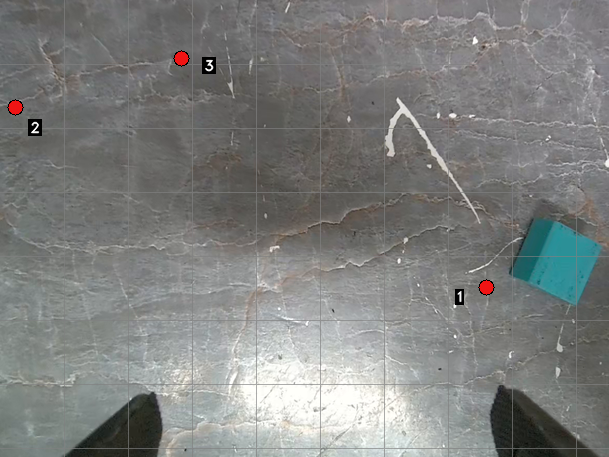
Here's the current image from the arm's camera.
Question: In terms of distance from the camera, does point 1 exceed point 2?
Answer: Yes

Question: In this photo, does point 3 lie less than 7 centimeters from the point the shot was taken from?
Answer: No

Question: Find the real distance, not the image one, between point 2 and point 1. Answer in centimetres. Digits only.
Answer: 22.4

